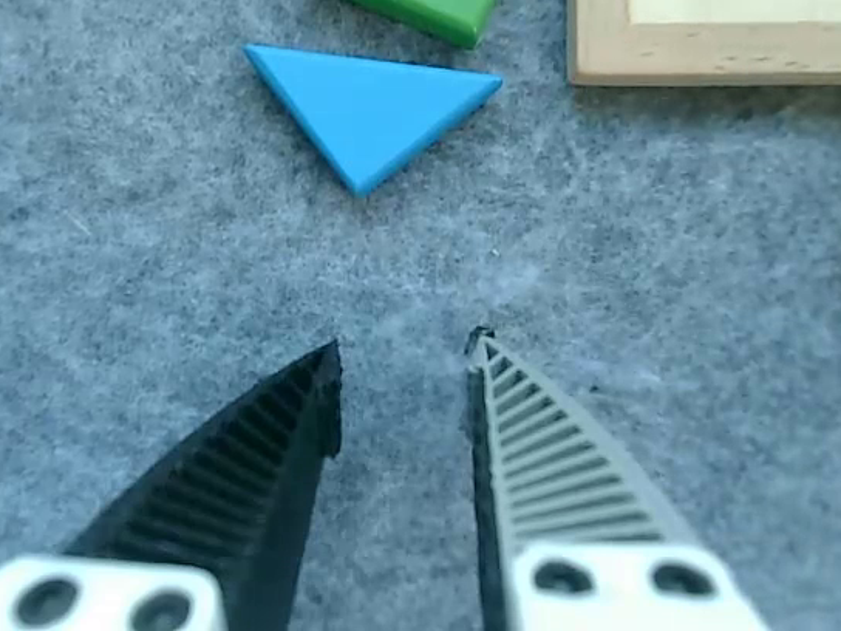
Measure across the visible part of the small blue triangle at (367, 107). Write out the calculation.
True span ≈ 2.4 cm
Edges: (357, 194), (374, 59)
Span in the image = √((374 - 357)² + (194 - 59)²) = 136 px
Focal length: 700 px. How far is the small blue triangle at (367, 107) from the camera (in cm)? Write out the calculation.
Depth = focal length · true span / span in the image = 700 · 2.4 / 136 = 12.4 cm
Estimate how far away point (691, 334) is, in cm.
12.7
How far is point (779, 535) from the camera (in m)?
0.12
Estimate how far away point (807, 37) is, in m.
0.12
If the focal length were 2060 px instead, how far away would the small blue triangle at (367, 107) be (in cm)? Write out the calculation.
Depth = focal length · true span / span in the image = 2060 · 2.4 / 136 = 36.4 cm
